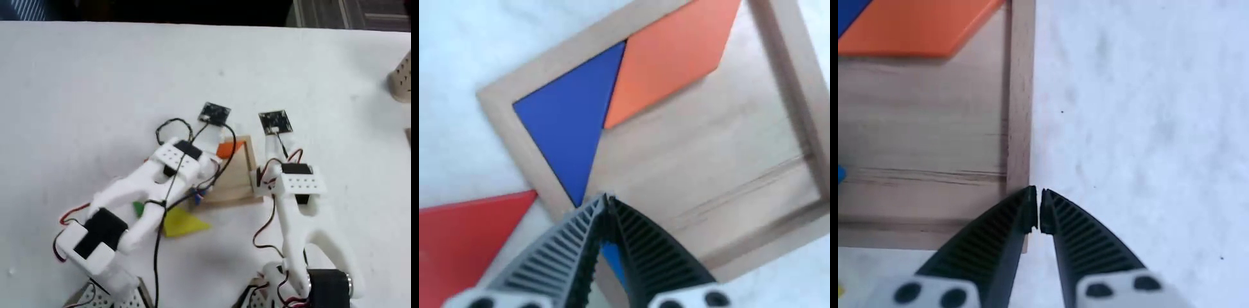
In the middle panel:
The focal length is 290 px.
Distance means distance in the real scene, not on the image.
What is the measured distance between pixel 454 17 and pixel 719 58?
102mm

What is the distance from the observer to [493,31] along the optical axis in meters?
0.112

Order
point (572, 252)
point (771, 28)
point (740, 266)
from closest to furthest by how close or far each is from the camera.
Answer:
point (572, 252)
point (771, 28)
point (740, 266)

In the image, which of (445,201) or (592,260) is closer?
(592,260)

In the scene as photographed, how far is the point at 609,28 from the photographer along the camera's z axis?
10.8 cm

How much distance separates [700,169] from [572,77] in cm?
6.6

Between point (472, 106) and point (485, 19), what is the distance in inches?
1.33

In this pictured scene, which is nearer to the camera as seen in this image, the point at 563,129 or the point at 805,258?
the point at 563,129

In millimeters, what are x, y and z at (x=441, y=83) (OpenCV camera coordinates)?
(-73, -28, 116)

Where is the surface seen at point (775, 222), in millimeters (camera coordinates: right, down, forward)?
(68, 31, 132)

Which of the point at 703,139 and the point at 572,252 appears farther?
the point at 703,139

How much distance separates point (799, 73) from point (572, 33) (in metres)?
0.091

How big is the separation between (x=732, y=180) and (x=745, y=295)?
5.9 centimetres

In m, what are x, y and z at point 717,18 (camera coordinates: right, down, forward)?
(0.034, -0.049, 0.105)

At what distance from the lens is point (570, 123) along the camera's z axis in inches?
4.50

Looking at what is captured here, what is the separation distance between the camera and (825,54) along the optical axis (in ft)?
0.385

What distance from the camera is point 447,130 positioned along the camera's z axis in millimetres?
120

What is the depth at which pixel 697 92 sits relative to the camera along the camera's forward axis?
119mm

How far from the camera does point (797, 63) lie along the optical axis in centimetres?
11.4

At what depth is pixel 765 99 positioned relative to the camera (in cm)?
12.0

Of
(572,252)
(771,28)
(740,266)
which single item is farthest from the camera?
(740,266)

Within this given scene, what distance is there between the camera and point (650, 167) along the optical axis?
0.411 feet
